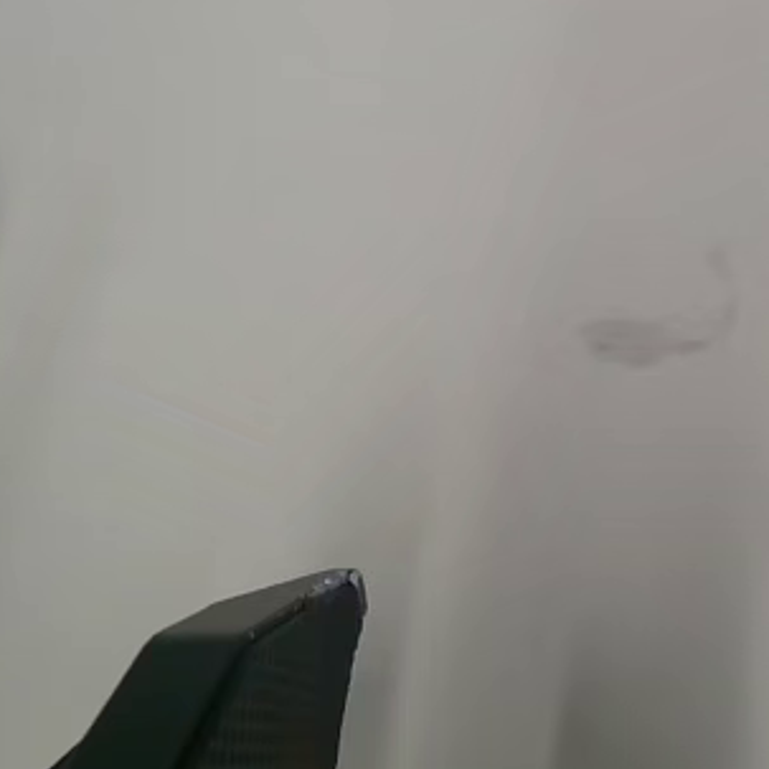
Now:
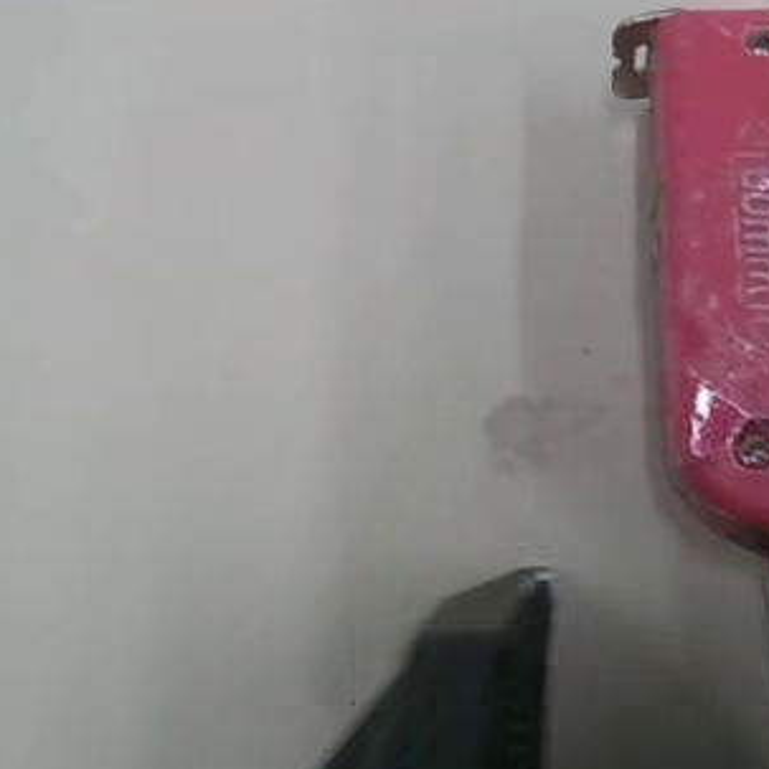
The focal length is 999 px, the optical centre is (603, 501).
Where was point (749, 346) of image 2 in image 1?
out of view
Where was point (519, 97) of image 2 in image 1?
out of view
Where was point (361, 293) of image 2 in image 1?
[755, 49]
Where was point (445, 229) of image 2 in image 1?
out of view
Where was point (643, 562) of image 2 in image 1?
out of view
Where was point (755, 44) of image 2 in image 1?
out of view
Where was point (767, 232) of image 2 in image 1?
out of view
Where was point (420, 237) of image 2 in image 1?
out of view
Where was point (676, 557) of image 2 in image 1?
out of view
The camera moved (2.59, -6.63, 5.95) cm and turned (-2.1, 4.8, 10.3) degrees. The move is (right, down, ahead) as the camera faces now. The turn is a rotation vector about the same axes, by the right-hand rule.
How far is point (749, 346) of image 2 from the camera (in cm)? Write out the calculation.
Match in image 1: out of view, so can't triangulate
Depth ≈ 9.7 cm
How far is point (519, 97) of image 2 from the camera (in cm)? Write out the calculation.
Match in image 1: out of view, so can't triangulate
Depth ≈ 12.8 cm
